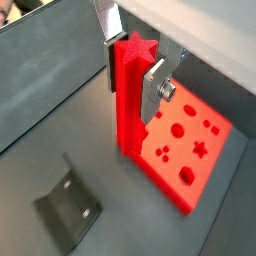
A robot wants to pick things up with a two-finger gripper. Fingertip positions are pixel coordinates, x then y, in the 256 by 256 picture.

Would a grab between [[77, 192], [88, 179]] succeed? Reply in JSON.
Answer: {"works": true}

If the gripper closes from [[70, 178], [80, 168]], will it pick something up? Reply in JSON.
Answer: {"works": true}

